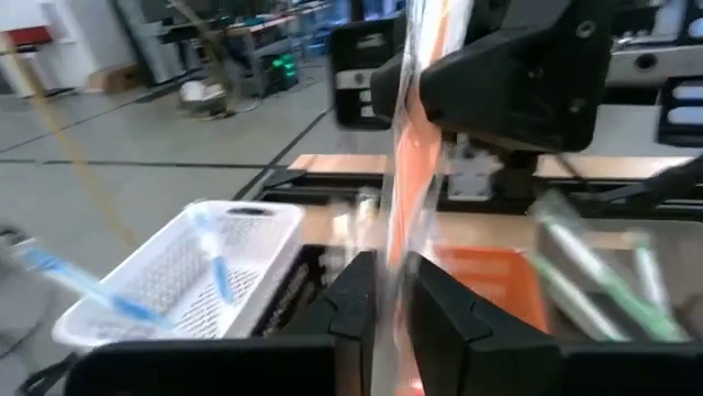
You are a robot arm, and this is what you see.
how far is the toothbrush at (x=196, y=210) off the gripper centerline, left or right?
A) 0.189 m to the left
B) 0.189 m to the right
=> A) 0.189 m to the left
remaining gripper advance to the toothbrush at (x=196, y=210)?
A) 0.274 m
B) 1.185 m
C) 0.447 m
D) 0.728 m
=> A) 0.274 m
